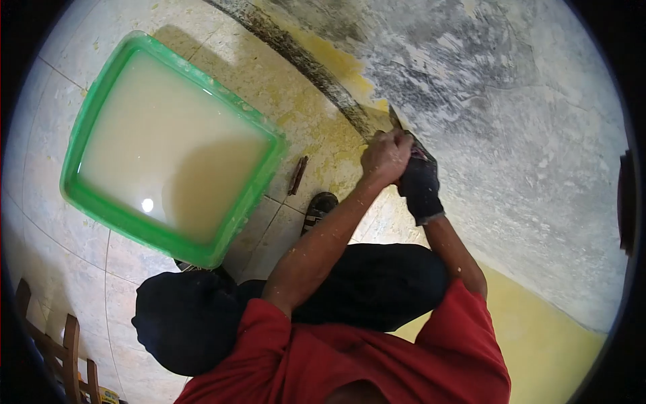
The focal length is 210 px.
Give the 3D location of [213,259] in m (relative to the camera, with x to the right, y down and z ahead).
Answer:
(-0.208, 0.112, 0.358)

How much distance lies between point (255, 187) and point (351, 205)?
0.610 ft

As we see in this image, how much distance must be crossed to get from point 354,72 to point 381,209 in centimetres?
57.5

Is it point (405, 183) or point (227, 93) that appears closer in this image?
point (227, 93)

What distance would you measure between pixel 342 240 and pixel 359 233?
19.67 inches

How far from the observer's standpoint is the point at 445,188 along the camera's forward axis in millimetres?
542

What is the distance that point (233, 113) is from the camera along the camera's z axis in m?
0.32

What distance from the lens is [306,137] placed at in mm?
509

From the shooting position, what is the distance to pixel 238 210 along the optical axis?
37.6 centimetres

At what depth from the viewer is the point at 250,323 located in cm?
19.0

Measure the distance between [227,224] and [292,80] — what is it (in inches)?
13.99

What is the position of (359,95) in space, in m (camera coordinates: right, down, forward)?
(0.089, -0.234, 0.405)

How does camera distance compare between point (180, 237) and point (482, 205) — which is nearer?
point (180, 237)

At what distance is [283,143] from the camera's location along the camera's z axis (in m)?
0.36

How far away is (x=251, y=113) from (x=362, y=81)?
218 millimetres

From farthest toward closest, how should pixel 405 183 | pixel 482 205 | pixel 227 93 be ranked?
pixel 482 205, pixel 405 183, pixel 227 93

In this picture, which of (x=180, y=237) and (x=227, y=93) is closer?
(x=227, y=93)

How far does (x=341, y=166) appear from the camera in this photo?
0.61m

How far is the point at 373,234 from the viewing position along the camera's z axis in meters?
0.84

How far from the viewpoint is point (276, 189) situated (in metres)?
0.52

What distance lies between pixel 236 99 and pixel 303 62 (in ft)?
0.67

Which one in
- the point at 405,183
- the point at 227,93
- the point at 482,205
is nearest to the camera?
the point at 227,93

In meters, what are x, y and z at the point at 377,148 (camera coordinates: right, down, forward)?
(0.098, -0.090, 0.324)
